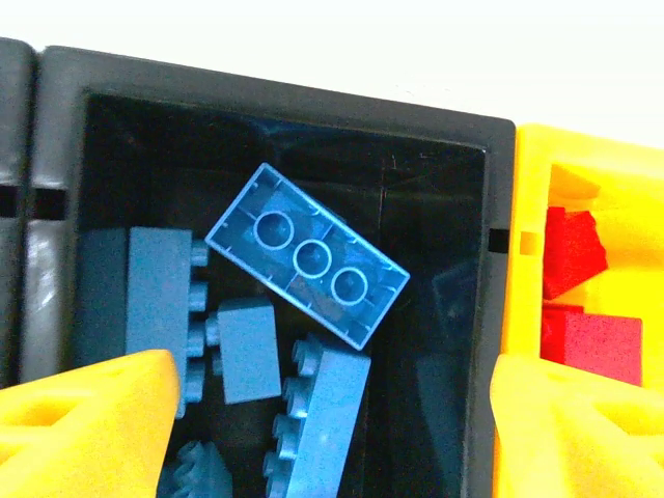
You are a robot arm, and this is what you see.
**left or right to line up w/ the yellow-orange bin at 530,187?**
right

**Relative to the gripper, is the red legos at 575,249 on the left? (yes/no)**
No.

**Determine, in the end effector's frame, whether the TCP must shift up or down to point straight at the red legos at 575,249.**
down

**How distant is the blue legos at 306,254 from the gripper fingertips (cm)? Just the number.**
5.2

